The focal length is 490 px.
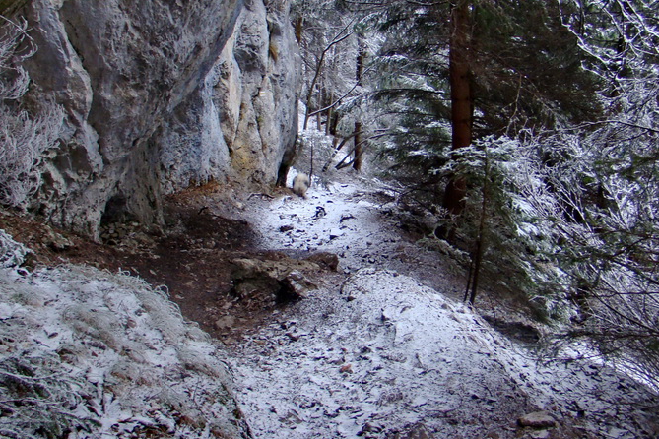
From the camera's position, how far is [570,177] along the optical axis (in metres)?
4.49

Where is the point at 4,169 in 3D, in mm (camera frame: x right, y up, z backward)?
(-3344, 519, -5068)

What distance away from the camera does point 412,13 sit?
27.1 feet

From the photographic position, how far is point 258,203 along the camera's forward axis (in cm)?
1235

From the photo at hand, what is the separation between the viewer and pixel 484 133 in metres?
8.39

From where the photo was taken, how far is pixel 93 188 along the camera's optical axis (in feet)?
21.0

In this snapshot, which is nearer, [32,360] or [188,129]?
[32,360]

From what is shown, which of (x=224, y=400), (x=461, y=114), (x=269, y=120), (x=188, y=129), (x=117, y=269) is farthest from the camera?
(x=269, y=120)

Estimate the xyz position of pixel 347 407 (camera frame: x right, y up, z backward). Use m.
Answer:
(0.15, -1.51, -3.97)

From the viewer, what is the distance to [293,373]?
4.52m

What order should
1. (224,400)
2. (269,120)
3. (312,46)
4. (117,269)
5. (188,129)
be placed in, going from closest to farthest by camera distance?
(224,400)
(117,269)
(188,129)
(269,120)
(312,46)

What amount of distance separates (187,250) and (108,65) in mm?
2849

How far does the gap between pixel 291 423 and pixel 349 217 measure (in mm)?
7778

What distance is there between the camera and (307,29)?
19.0 m

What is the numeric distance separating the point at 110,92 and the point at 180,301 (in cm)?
283

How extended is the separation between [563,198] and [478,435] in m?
2.50

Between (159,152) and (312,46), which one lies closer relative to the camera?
(159,152)

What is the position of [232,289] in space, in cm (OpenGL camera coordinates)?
(-119, -86, -608)

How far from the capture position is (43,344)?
3.06 meters

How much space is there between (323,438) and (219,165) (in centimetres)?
923

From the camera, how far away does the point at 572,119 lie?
7.28m

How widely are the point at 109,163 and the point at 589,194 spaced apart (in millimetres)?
6110

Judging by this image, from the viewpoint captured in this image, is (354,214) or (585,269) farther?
(354,214)
